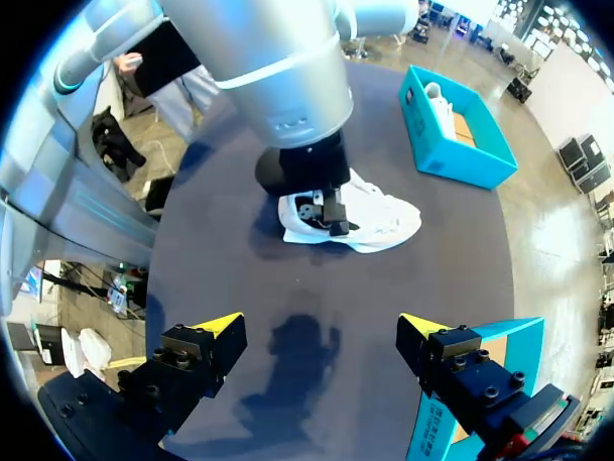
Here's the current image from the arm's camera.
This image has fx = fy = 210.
> Quick one: depth of the spot at pixel (177, 140)?
1. 149.6 cm
2. 317.1 cm
1. 149.6 cm
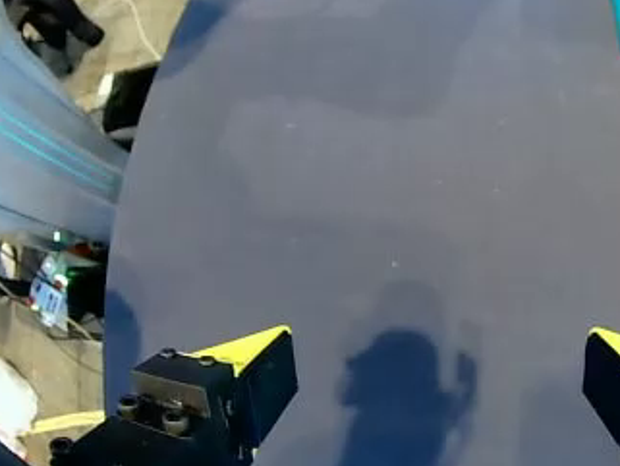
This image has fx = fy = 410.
> Quick one: depth of the spot at pixel (319, 370)?
1. 73.9 cm
2. 40.5 cm
2. 40.5 cm
